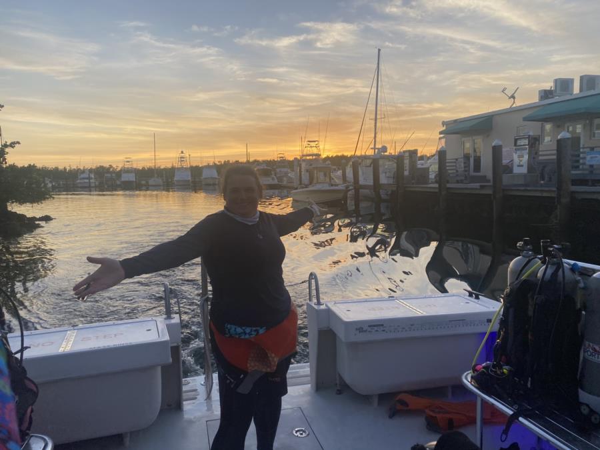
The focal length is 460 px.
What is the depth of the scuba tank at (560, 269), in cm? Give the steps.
Edges: (542, 240), (577, 298)
Actual size ≈ 27.8 cm
Size in pixels = sqrt((577 - 542)^2 + (298 - 240)^2) = 68 px
Depth = focal length * actual size / size in pixels = 460 * 27.8 / 68 = 188.1 cm
